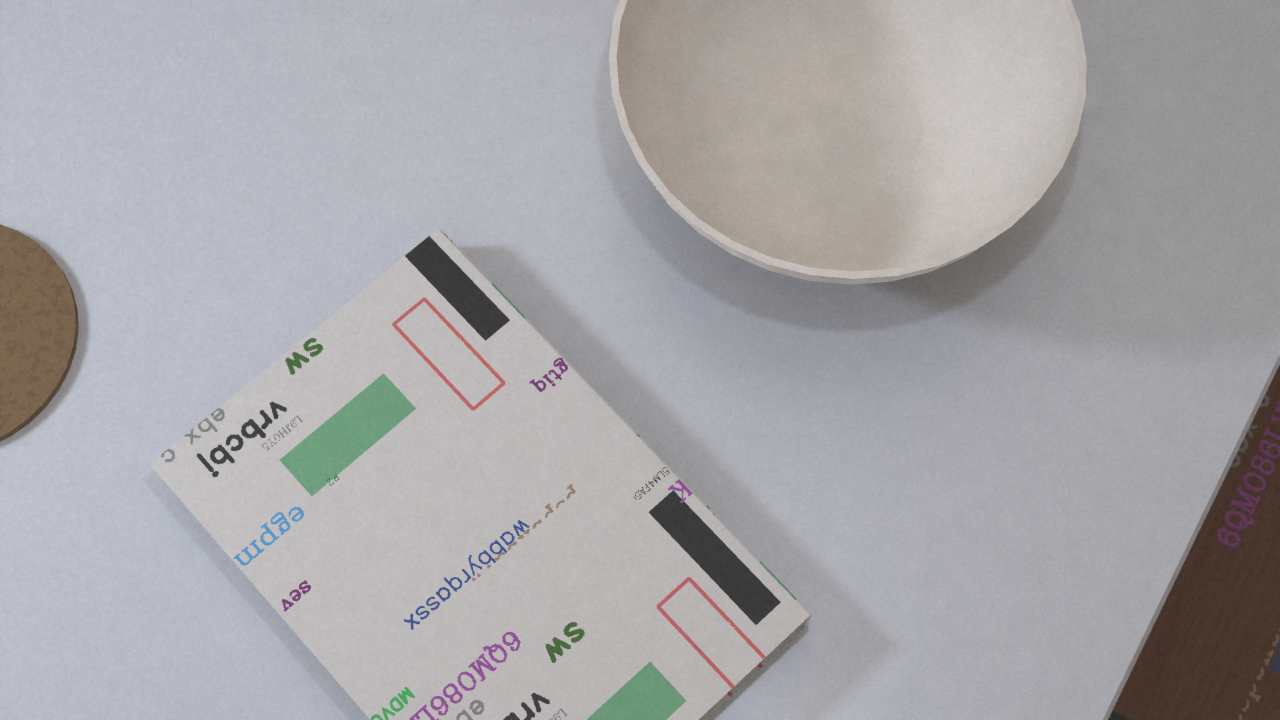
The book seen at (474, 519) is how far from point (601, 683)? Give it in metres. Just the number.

0.079

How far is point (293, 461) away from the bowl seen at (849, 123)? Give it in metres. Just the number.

0.269

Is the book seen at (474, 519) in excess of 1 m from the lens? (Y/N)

N

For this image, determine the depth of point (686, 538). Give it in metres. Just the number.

0.707

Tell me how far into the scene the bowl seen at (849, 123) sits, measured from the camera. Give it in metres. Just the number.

0.783

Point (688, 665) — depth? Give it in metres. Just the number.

0.690

